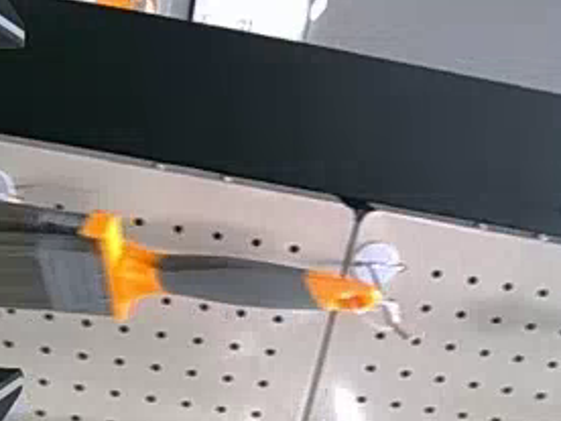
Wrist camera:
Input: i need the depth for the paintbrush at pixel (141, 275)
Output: 0.228 meters.
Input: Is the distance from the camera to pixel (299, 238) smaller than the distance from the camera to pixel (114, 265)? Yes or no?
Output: No.
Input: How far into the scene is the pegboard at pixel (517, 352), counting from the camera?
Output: 0.374 meters.
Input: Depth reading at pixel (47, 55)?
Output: 0.308 meters.
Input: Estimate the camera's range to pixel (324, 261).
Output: 0.336 meters.
